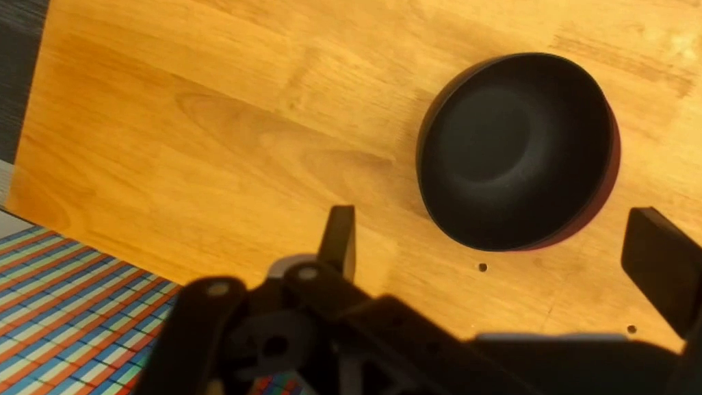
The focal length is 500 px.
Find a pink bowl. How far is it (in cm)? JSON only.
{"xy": [603, 192], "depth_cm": 43.3}
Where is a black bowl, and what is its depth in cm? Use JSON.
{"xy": [503, 147], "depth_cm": 48.2}
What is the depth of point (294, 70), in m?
0.50
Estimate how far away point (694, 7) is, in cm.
44.8
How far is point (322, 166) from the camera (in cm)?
51.7
